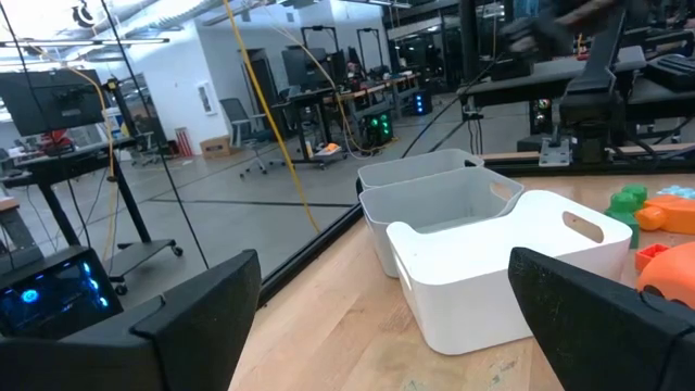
Sideways adjustment for the white plastic tray near (452, 261)?
[a] 0.103 m right
[b] 0.103 m left
Answer: [a] 0.103 m right
how far till the fingertips are even with the white plastic tray near (452, 261)
[a] 0.250 m
[b] 0.489 m
[c] 0.128 m
[d] 0.959 m
Answer: [a] 0.250 m
If I want the jaws centered on the white plastic tray near (452, 261) vertically in the wrist view, how far up or down do I go?
[a] 0.144 m up
[b] 0.144 m down
Answer: [b] 0.144 m down
